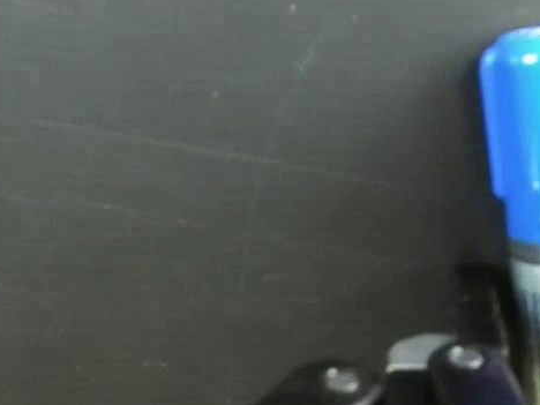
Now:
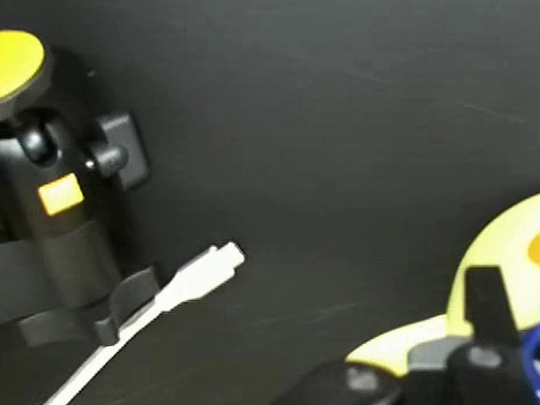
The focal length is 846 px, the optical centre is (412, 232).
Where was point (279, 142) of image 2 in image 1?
out of view
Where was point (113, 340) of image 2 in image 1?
out of view
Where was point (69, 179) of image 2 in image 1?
out of view
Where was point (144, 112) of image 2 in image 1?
out of view
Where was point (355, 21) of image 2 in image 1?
out of view
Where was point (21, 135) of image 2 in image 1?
out of view
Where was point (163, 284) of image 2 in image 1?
out of view
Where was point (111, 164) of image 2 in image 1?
out of view
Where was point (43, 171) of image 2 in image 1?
out of view
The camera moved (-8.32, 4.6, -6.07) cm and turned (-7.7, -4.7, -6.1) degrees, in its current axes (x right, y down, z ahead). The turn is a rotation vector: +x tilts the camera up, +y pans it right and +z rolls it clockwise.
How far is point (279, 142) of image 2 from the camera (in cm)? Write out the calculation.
Same point in image 1: out of view, so can't triangulate
Depth by eye ≈ 26.3 cm
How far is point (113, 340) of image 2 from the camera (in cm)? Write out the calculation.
Same point in image 1: out of view, so can't triangulate
Depth by eye ≈ 25.7 cm
